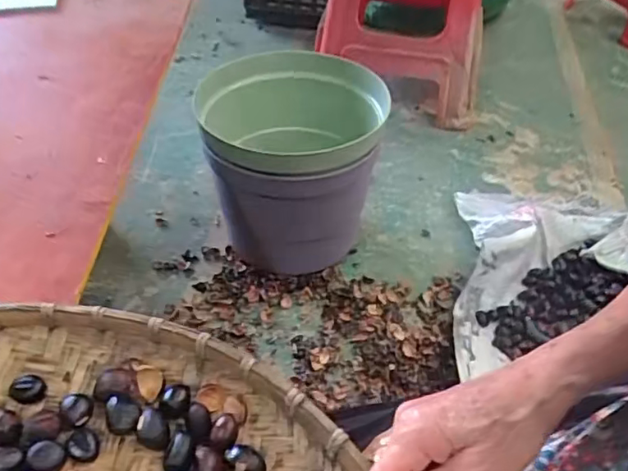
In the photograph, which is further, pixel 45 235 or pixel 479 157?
pixel 479 157

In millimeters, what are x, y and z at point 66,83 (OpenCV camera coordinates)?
(-316, -194, 716)

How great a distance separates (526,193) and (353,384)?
1.803 ft

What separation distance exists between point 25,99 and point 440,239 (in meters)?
0.734

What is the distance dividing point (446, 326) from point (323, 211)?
0.939 ft

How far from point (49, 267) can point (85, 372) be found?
15.8 cm

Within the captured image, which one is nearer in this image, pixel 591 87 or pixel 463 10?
pixel 463 10

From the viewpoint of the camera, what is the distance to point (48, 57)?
2.478ft

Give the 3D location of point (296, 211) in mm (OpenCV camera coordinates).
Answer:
(-26, -37, 868)

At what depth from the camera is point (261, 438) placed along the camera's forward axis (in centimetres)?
39.4

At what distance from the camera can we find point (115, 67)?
0.728m

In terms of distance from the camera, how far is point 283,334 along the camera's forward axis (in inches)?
36.77

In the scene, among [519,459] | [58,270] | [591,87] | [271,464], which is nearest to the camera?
[519,459]

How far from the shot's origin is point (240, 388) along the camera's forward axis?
1.340ft

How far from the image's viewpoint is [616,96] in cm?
147.3

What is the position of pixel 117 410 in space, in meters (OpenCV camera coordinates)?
(-0.132, 0.118, 0.380)

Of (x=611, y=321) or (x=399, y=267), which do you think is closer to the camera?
(x=611, y=321)

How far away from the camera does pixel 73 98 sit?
0.702m

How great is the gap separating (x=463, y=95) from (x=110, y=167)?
0.934 meters

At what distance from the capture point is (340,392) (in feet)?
2.824

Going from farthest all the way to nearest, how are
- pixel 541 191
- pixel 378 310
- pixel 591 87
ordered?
pixel 591 87 > pixel 541 191 > pixel 378 310

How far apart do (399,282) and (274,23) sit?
1096mm

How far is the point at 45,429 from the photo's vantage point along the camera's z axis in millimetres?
372
